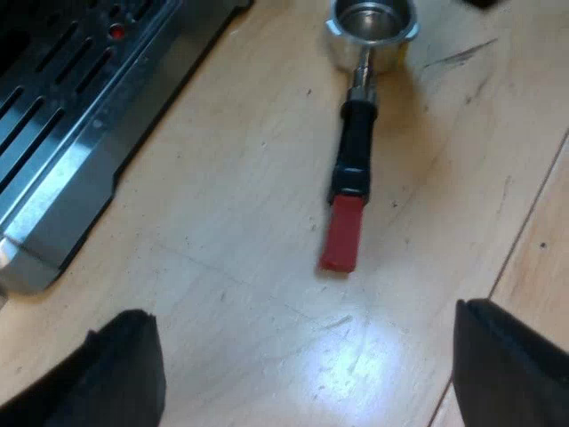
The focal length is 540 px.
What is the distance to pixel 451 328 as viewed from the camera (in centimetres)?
33.6

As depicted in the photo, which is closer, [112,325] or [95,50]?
[112,325]

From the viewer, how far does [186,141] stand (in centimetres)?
37.7

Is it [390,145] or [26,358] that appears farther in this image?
[390,145]

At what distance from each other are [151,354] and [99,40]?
0.28 meters

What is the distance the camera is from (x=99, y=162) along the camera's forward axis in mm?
328

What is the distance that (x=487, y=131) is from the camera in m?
0.38

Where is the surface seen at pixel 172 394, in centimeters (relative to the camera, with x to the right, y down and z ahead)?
(-7.0, 9.9, 32.1)

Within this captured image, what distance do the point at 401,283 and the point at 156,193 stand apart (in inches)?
6.78

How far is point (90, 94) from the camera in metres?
0.33

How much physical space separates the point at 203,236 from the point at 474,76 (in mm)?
228

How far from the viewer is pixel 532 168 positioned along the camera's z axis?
37.3 centimetres

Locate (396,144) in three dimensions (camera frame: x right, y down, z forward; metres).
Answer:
(0.074, -0.058, 0.378)

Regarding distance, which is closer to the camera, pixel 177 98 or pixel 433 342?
pixel 433 342

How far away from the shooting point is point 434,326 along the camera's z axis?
337 mm

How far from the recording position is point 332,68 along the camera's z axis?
15.68 inches

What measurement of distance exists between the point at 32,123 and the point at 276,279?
173 millimetres
